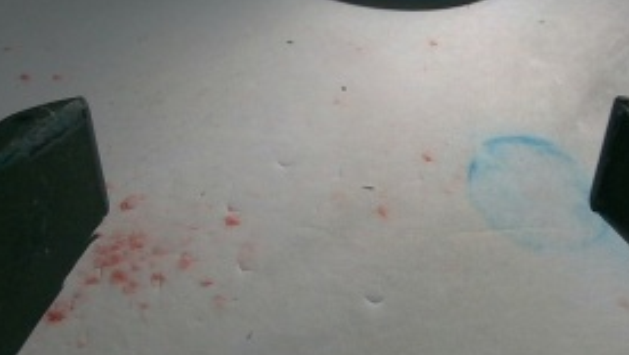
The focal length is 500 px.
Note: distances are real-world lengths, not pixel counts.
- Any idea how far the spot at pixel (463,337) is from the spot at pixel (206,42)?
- Straight line: 15.7 centimeters.
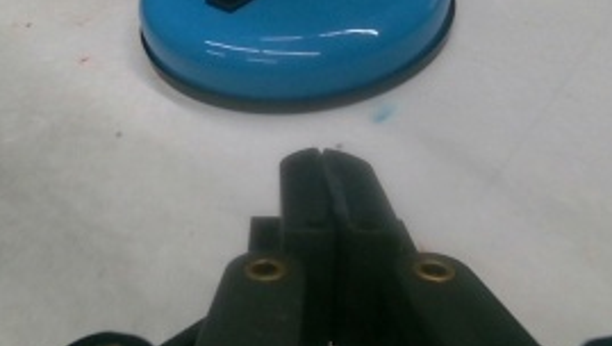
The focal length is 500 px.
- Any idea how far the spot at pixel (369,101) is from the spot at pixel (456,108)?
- Straight line: 3.2 centimeters.
